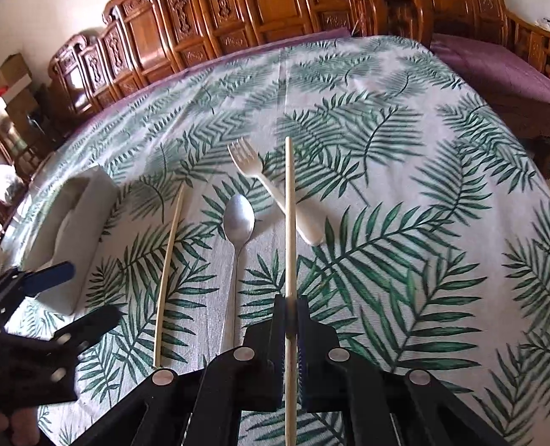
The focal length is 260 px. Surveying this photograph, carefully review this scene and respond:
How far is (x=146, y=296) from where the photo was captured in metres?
0.214

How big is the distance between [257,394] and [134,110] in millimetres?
745

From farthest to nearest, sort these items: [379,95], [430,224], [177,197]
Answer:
[379,95] > [177,197] > [430,224]

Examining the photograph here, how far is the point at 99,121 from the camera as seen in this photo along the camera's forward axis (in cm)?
69.8

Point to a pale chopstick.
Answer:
[290,225]

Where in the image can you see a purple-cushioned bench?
(503,70)

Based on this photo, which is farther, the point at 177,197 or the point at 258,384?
the point at 177,197

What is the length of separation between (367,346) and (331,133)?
0.223 m

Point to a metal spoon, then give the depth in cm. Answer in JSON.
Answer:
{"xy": [238, 225], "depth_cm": 22.4}

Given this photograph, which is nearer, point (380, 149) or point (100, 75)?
point (380, 149)

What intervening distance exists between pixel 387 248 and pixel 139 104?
72.3cm

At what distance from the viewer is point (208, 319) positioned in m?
0.185

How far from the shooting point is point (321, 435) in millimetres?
116

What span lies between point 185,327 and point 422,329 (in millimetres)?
174

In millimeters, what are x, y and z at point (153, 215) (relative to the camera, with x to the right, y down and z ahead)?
(-141, -11, 278)

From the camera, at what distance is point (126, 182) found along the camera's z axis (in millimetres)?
349

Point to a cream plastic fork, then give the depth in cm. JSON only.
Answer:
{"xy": [269, 188], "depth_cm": 23.7}

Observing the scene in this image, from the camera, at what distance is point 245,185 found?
260 mm

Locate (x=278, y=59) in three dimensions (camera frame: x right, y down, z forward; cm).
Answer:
(0.2, -35.9, 48.8)

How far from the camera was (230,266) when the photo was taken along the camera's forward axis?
208 millimetres

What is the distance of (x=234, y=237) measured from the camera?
0.223 meters

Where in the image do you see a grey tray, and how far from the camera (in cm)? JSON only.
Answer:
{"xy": [77, 225], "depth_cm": 25.4}
